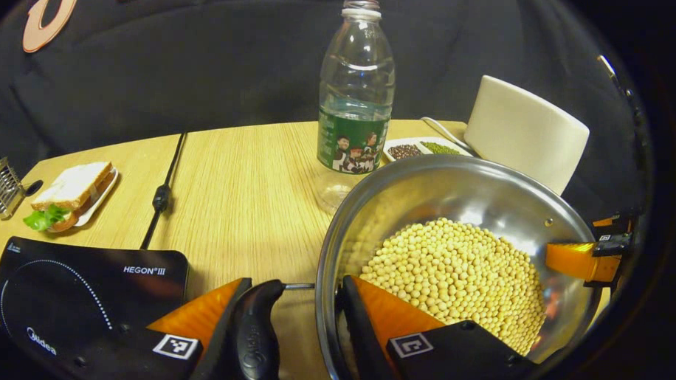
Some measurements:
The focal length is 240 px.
1. Tell me the distance between the camera and the spot at pixel (328, 345). (in cm) Number only.
8.6
2. distance camera the spot at pixel (390, 100)
(in cm) Number only.
19.3
3. Is the spot at pixel (246, 214) more distant from the camera than 9 cm? True or false?
True
4. What's the camera-distance offset of the spot at pixel (142, 167) beyond the spot at pixel (172, 335) (cm)? Number only.
20.9
5. Is distance camera to the spot at pixel (196, 163) smaller than 60 cm? True or false?
True
6. Are the camera and the spot at pixel (381, 267) separated by more than 7.9 cm? True or false?
True
